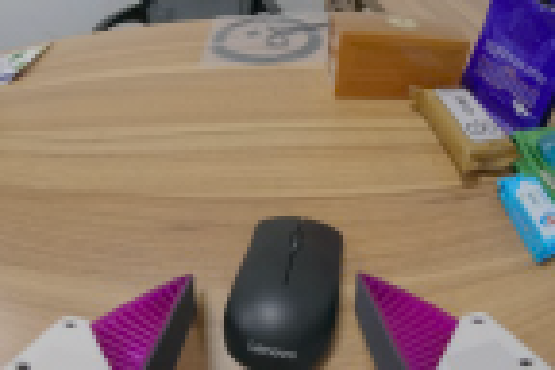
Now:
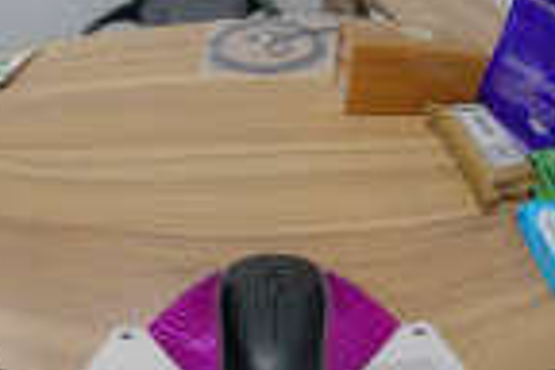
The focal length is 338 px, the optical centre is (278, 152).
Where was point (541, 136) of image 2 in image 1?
[524, 117]
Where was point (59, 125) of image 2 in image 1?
[73, 108]
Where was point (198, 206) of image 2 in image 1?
[198, 173]
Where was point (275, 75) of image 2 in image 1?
[272, 64]
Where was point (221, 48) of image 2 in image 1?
[224, 41]
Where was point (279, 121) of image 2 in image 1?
[274, 103]
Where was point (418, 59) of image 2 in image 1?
[401, 46]
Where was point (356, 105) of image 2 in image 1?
[345, 89]
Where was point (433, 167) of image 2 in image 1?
[416, 143]
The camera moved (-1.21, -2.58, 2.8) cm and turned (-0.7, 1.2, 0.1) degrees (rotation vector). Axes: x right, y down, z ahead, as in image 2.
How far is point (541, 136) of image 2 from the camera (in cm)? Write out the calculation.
In image 1: (524, 117)
Lens distortion: too large to triangulate
Depth ~ 27.7 cm
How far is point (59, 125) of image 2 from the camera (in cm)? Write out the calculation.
In image 1: (73, 108)
Lens distortion: too large to triangulate
Depth ~ 31.0 cm
